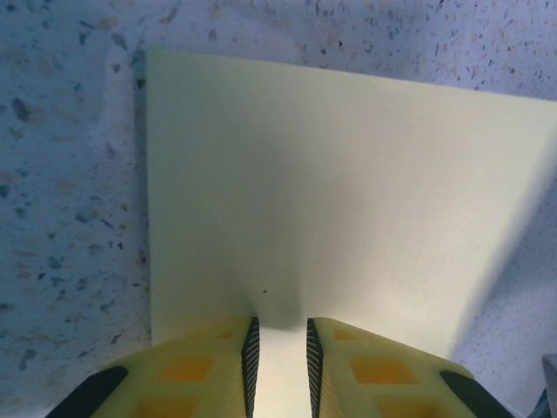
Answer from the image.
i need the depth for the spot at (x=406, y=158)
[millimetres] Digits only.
118
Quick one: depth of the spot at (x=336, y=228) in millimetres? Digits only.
111
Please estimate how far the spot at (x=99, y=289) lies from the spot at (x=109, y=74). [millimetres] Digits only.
46
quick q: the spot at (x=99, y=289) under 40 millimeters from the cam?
no
